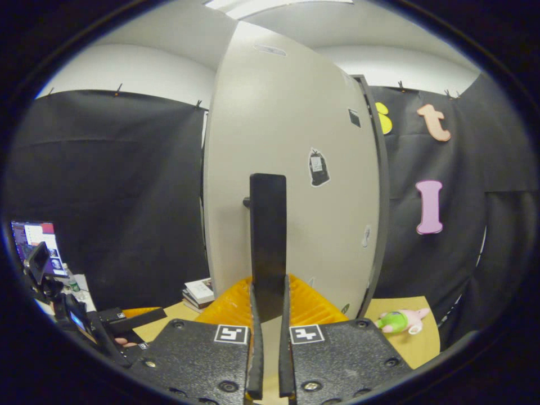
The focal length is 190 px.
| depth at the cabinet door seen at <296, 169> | 6.2 inches. |
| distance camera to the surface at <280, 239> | 5.0 inches. |
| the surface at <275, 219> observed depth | 4.9 inches. |
